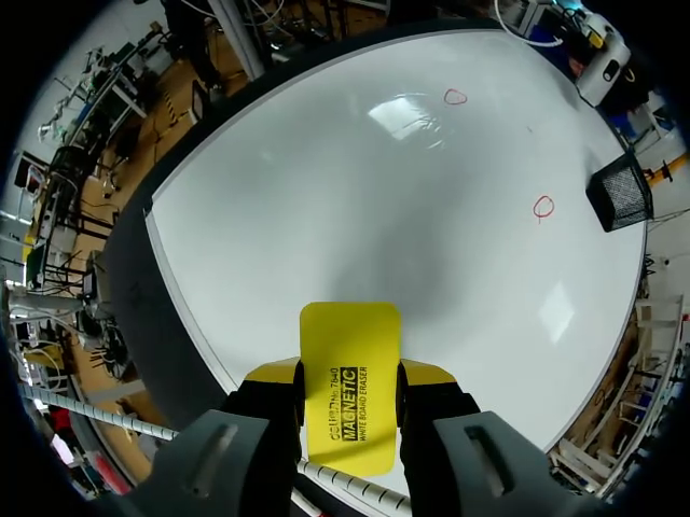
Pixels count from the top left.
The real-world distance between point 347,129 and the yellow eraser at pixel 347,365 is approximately 20cm.
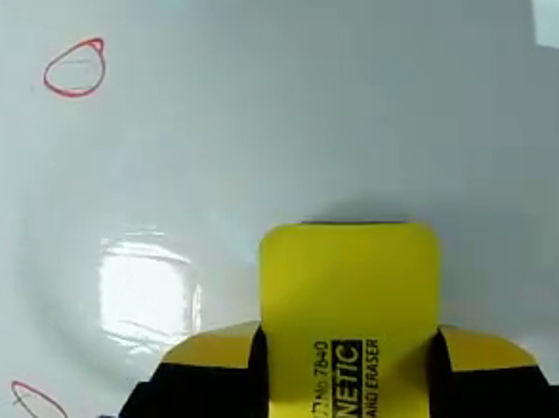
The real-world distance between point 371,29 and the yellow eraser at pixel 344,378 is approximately 11cm.
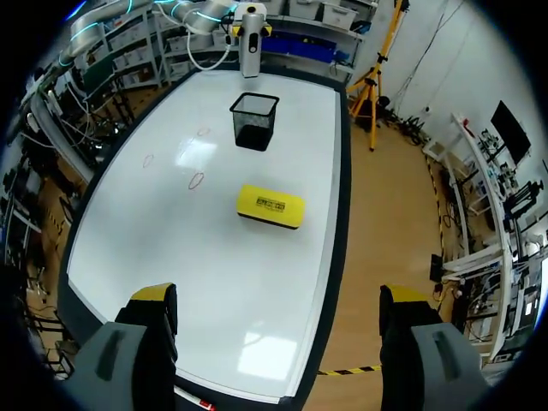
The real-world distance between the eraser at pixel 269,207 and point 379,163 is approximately 162cm.
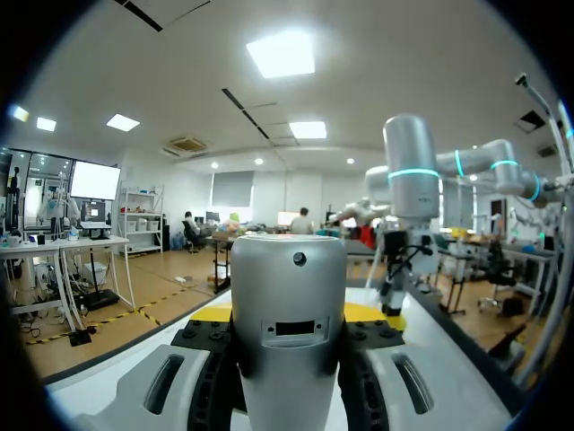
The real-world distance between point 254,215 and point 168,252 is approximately 255cm.
